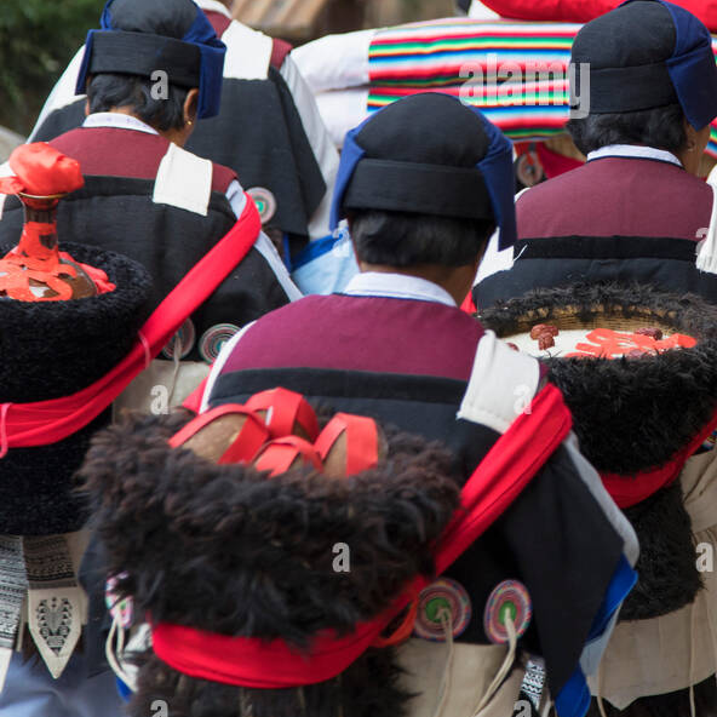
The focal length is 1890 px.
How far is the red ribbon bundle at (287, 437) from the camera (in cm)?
224.8
